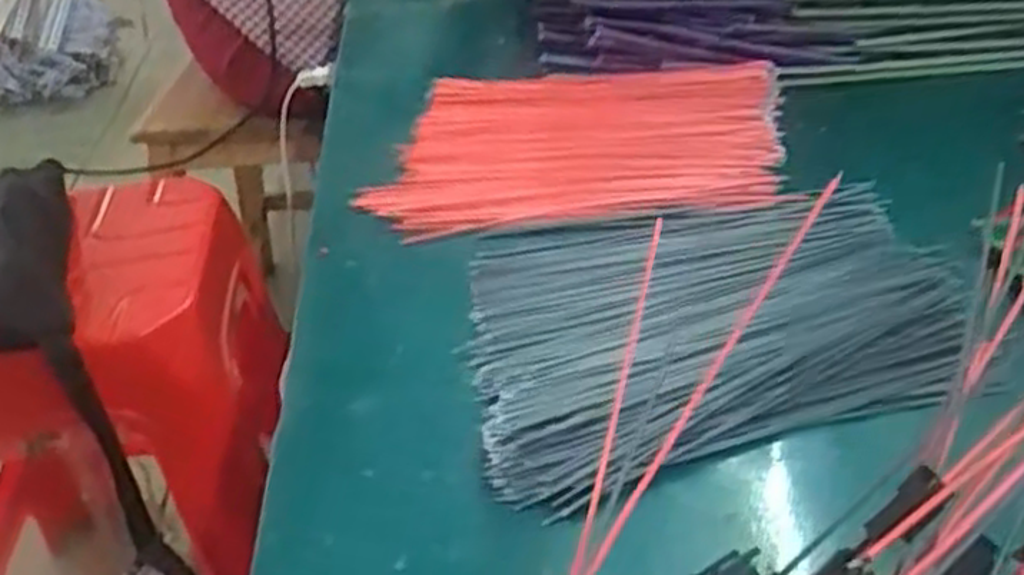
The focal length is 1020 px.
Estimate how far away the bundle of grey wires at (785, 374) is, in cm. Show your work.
Endpoints: (471, 380), (967, 308)
Actual size ≈ 18.8 cm
Size in pixels = √((967 - 471)² + (380 - 308)²) = 501 px
Distance = focal length · actual size / size in pixels = 1020 · 18.8 / 501 = 38.3 cm
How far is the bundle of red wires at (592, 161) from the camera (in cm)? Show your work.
Endpoints: (349, 204), (781, 156)
Actual size ≈ 21.6 cm
Size in pixels = √((781 - 349)² + (204 - 156)²) = 435 px
Distance = focal length · actual size / size in pixels = 1020 · 21.6 / 435 = 50.6 cm
